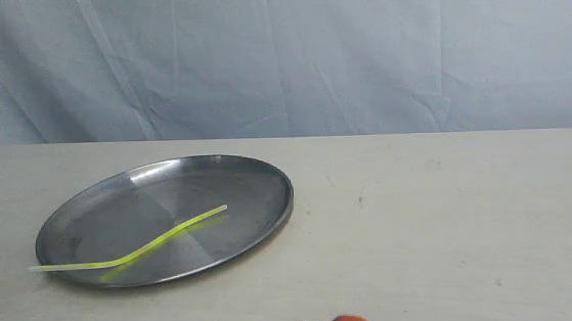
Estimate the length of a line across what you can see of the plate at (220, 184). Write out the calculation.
Real size ≈ 26.3 cm
Edge pixels: (35, 254), (293, 189)
Size in pixels = √((293 − 35)² + (254 − 189)²) = 266 px
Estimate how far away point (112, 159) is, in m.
0.71
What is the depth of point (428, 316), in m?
0.39
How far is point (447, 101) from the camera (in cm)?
77.7
